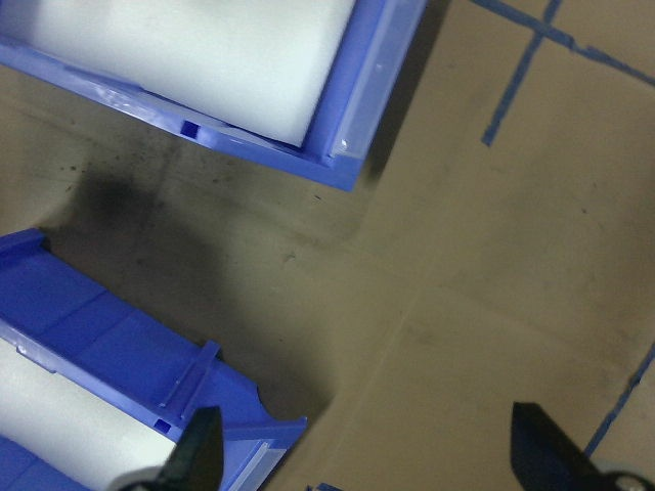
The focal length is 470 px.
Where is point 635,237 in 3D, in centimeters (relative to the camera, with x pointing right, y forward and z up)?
(27.9, 43.3, 0.6)

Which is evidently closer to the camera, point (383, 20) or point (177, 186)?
point (383, 20)

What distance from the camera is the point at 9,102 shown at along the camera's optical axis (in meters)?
0.41

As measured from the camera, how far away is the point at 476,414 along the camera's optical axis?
471 mm

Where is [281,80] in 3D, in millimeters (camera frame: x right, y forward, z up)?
(-41, 386, 134)

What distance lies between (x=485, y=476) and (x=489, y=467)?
0.40 inches

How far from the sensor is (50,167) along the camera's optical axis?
0.43 m

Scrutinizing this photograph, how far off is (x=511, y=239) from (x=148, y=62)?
1.140ft

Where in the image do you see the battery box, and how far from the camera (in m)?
[348,154], 0.363 m

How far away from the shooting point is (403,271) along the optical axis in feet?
1.45

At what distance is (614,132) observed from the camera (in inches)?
16.34

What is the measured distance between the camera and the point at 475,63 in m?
0.41

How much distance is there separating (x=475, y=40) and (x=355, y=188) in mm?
161

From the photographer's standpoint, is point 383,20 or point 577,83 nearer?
point 383,20

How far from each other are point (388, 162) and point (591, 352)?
0.27 metres

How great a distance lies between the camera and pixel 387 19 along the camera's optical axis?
344 millimetres

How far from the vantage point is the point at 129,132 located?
41.9cm
